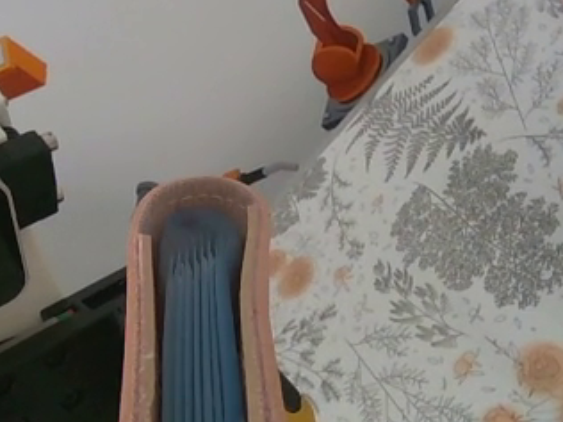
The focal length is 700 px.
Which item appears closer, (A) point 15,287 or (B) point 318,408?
(A) point 15,287

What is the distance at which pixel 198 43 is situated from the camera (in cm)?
67.4

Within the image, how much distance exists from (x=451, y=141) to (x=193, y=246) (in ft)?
1.620

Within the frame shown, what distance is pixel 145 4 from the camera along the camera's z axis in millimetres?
639

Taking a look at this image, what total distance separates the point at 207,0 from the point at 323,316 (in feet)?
1.030

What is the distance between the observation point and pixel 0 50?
2.010 ft

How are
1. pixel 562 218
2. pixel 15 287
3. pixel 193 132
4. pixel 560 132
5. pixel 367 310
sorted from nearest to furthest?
1. pixel 15 287
2. pixel 562 218
3. pixel 560 132
4. pixel 367 310
5. pixel 193 132

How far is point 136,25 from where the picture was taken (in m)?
0.645

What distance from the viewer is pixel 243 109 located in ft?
2.366

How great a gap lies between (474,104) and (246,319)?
0.516 meters

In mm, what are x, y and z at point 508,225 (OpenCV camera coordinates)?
(147, 9, 480)

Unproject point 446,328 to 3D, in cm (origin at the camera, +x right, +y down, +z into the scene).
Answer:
(10.6, 7.7, 47.2)

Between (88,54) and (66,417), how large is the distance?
0.514 metres

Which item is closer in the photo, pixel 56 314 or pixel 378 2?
pixel 56 314

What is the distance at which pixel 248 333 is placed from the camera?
0.078 m

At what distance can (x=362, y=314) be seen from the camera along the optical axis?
1.747ft

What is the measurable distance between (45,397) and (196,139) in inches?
21.78

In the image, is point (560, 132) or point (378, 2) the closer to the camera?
point (560, 132)

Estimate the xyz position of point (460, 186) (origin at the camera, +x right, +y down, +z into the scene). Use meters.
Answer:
(0.129, -0.018, 0.529)

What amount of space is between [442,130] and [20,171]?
464mm

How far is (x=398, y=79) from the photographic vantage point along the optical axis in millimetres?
652

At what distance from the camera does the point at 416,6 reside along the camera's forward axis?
73.4 centimetres

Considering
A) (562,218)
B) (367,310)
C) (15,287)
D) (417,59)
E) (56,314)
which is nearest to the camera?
(15,287)
